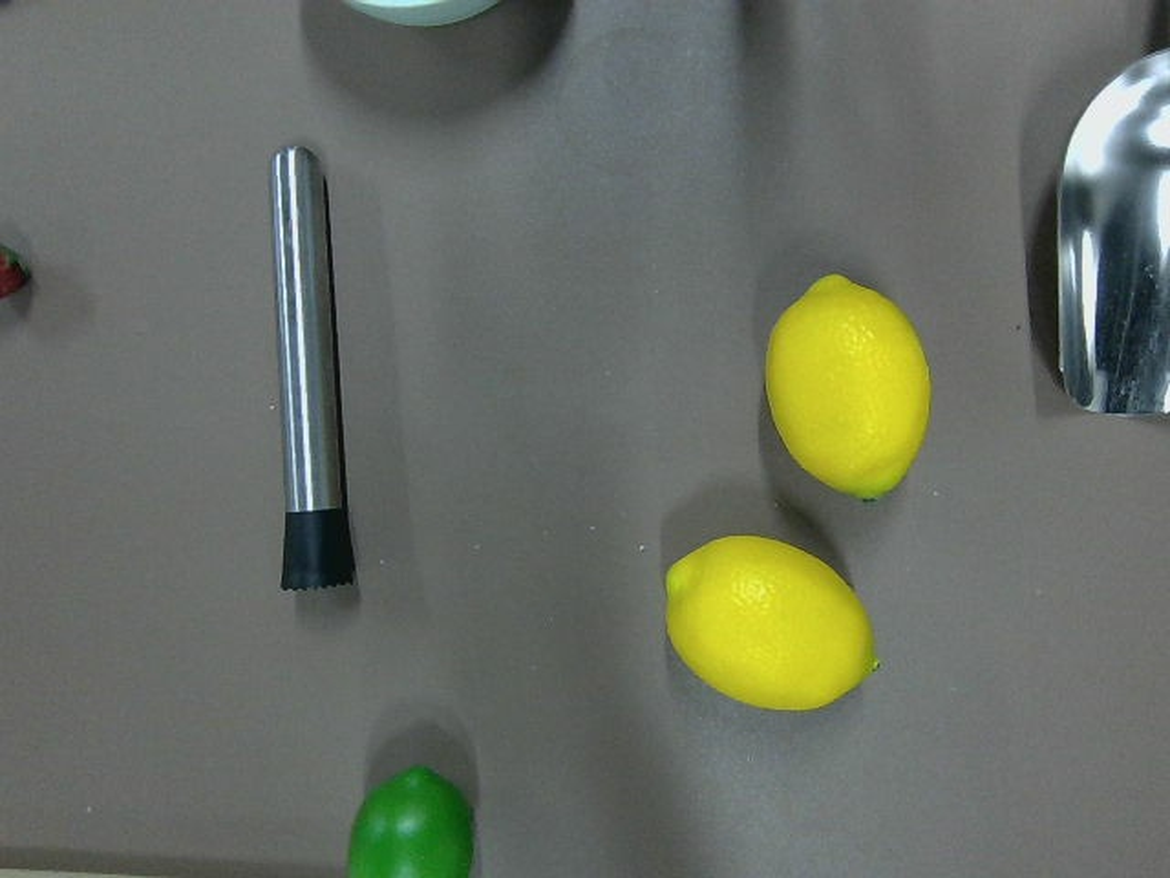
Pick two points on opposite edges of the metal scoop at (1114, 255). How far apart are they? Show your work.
Actual size ≈ 13.7 cm
Opposite edges: (1114, 81), (1114, 412)
Apparent size = 412 − 81 = 331 px
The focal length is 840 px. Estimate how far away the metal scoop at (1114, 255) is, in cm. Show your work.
Distance = focal length × actual size ÷ apparent size = 840 × 13.7 ÷ 331 = 34.8 cm
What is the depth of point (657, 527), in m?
0.391
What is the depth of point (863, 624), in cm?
33.9
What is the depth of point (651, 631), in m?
0.389
